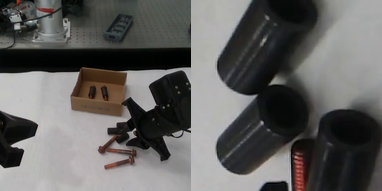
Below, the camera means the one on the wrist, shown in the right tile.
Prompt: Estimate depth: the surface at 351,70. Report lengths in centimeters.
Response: Approximately 12.4 centimeters.

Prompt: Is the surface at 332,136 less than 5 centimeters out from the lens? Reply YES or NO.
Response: NO

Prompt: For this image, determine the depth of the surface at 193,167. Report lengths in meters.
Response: 0.210 meters from the camera.

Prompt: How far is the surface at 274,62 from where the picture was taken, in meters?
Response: Approximately 0.126 meters.

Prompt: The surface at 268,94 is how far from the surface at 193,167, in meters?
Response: 0.086 meters

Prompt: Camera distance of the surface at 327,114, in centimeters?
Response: About 12.6 centimeters from the camera.

